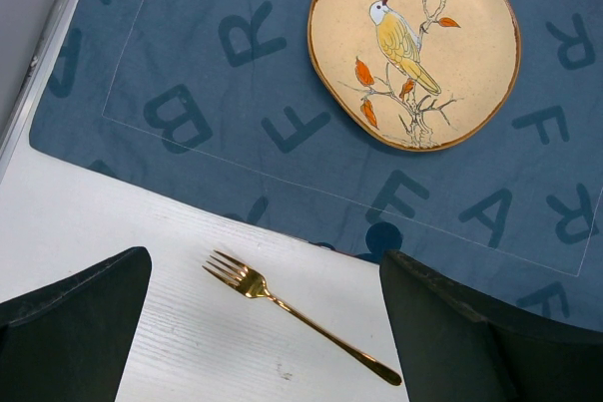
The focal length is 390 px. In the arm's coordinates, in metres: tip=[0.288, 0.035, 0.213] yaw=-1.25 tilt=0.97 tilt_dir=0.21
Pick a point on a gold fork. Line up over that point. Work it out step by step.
Gold fork: pixel (236, 274)
Spot straight below the gripper: (238, 249)
Offset right in the picture ≈ -0.003 m
Offset up in the picture ≈ -0.022 m
Picture right, in the arm's axes = (cos(yaw), sin(yaw)) = (cos(-1.25), sin(-1.25)) = (0.315, -0.949)
Picture up, in the arm's axes = (-sin(yaw), cos(yaw)) = (0.949, 0.315)
Move = offset right × picture right + offset up × picture up = -0.003 × (0.315, -0.949) + (-0.022) × (0.949, 0.315) = (-0.022, -0.004) m
Target = tip + move = (0.288, 0.035) + (-0.022, -0.004) = (0.266, 0.031) m
Length of the move = √((-0.022)² + (-0.004)²) = 0.022 m
Lined up to begin with (within 0.02 m)? 0.022 ≥ 0.02, so no
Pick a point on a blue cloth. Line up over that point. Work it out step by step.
Blue cloth: pixel (187, 95)
Spot straight below the gripper: (238, 249)
Offset right in the picture ≈ -0.048 m
Offset up in the picture ≈ 0.136 m
Picture right, in the arm's axes = (cos(yaw), sin(yaw)) = (cos(-1.25), sin(-1.25)) = (0.315, -0.949)
Picture up, in the arm's axes = (-sin(yaw), cos(yaw)) = (0.949, 0.315)
Move = offset right × picture right + offset up × picture up = -0.048 × (0.315, -0.949) + 0.136 × (0.949, 0.315) = (0.114, 0.088) m
Target = tip + move = (0.288, 0.035) + (0.114, 0.088) = (0.402, 0.123) m
Length of the move = √(0.114² + 0.088²) = 0.144 m
Lined up to begin with (within 0.02 m)? 0.144 ≥ 0.02, so no
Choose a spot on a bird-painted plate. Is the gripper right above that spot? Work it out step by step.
Bird-painted plate: pixel (415, 45)
Spot straight below the gripper: (238, 249)
Offset right in the picture ≈ 0.162 m
Offset up in the picture ≈ 0.192 m
Picture right, in the arm's axes = (cos(yaw), sin(yaw)) = (cos(-1.25), sin(-1.25)) = (0.315, -0.949)
Picture up, in the arm's axes = (-sin(yaw), cos(yaw)) = (0.949, 0.315)
Move = offset right × picture right + offset up × picture up = 0.162 × (0.315, -0.949) + 0.192 × (0.949, 0.315) = (0.233, -0.093) m
Target = tip + move = (0.288, 0.035) + (0.233, -0.093) = (0.521, -0.058) m
Length of the move = √(0.233² + (-0.093)²) = 0.251 m
Lined up (within 0.02 m)? 0.251 ≥ 0.02, so no
